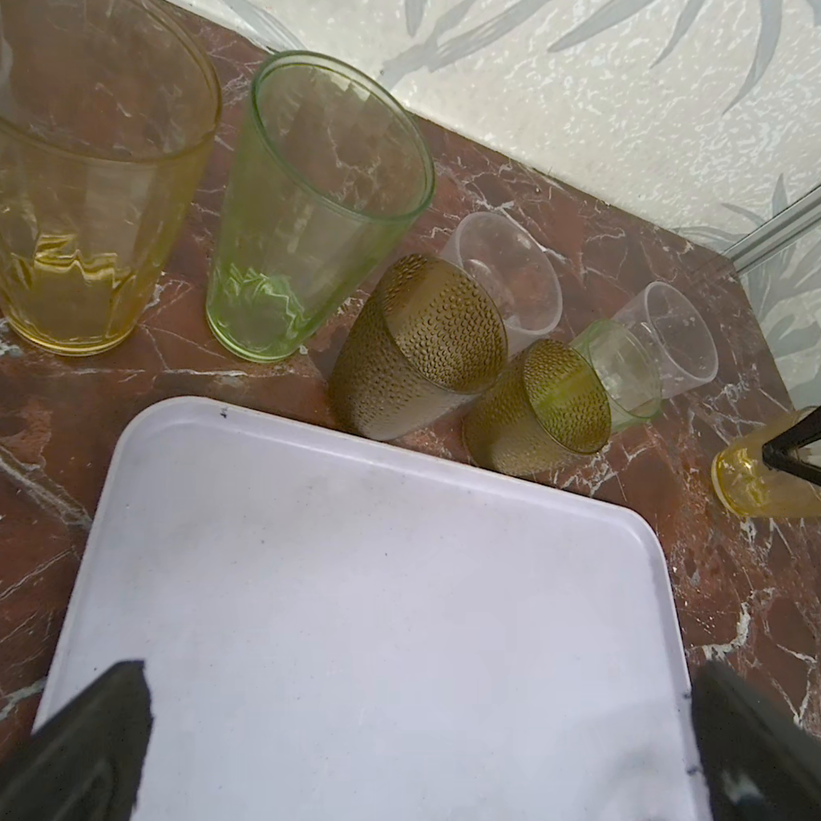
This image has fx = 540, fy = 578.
Operator: Check the distance from my fingertips to the tray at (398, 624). (Unit: cm) Say it as you would aloud.
Robot: twenty-one centimetres
